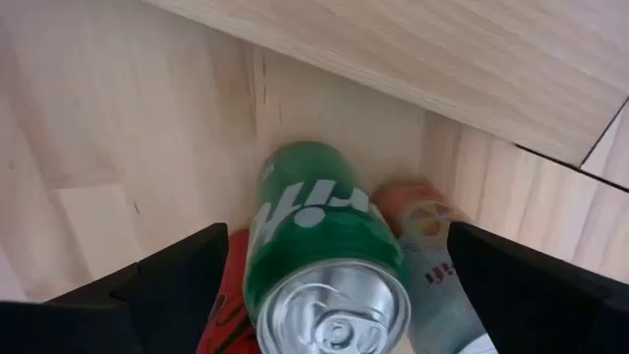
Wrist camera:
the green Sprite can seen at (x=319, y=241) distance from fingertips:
0.4 in.
